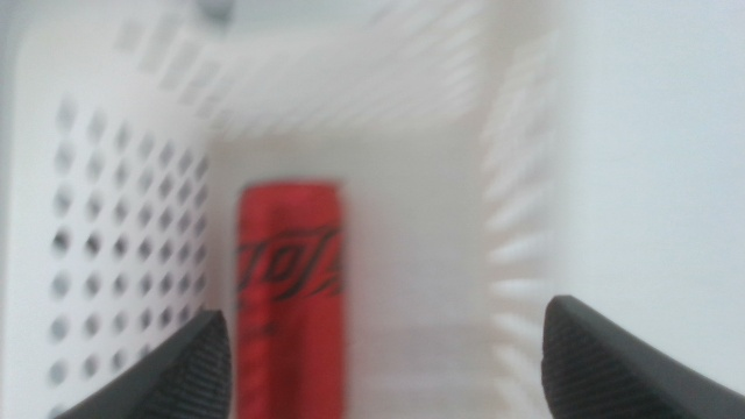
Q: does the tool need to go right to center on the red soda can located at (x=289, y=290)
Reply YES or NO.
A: NO
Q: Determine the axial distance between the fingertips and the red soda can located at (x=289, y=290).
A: 4.2 inches.
